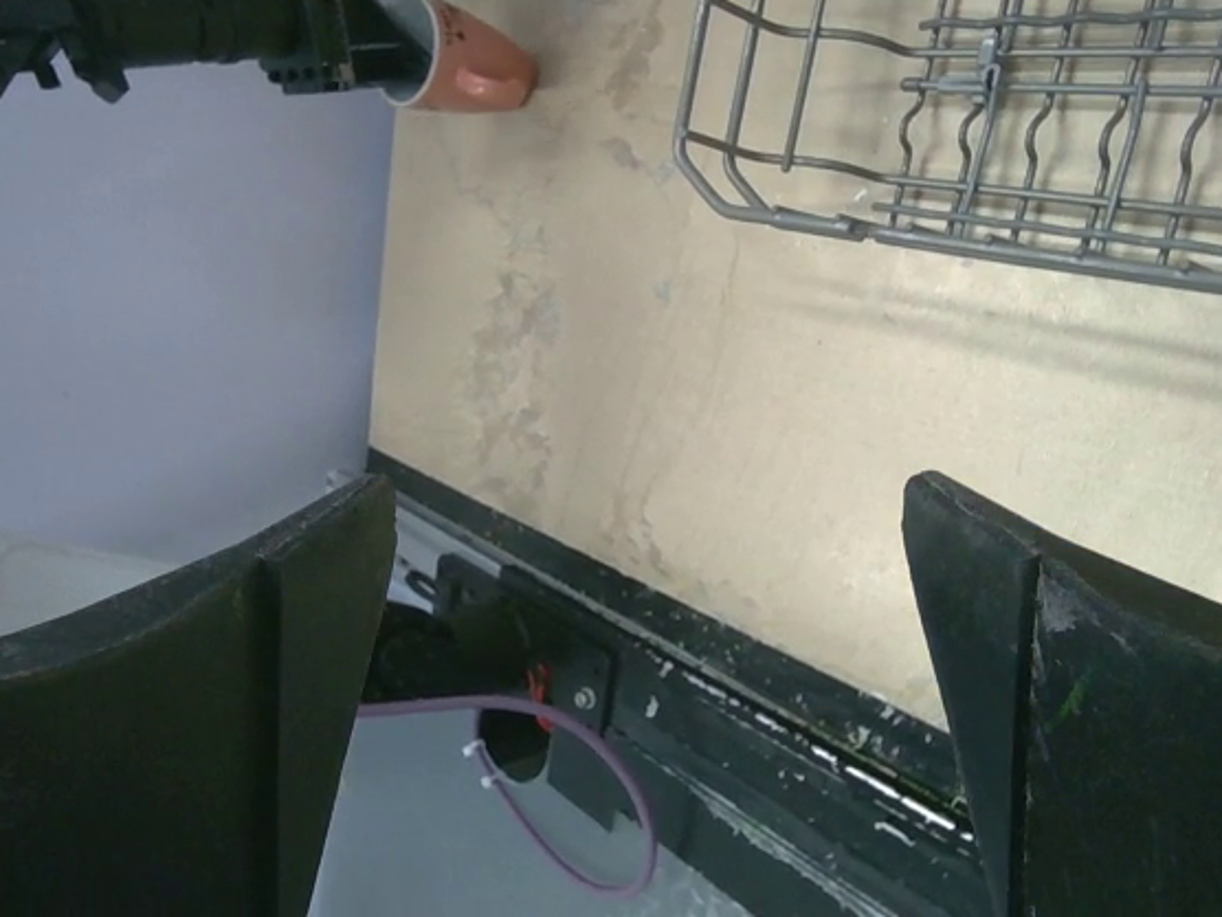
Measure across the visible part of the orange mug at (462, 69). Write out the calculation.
Actual span: about 6.0 cm
Opposite edges: (460, 111), (465, 13)
Span in the image = sqrt((465 - 460)^2 + (111 - 13)^2) = 98 px
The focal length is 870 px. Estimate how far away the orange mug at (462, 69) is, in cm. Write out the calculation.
Distance = focal length * actual span / span in the image = 870 * 6.0 / 98 = 53.3 cm
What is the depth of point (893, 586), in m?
0.417
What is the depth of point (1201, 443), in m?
0.325
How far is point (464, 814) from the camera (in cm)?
67.6
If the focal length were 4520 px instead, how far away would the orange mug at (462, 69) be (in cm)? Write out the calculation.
Distance = focal length * actual span / span in the image = 4520 * 6.0 / 98 = 276.7 cm
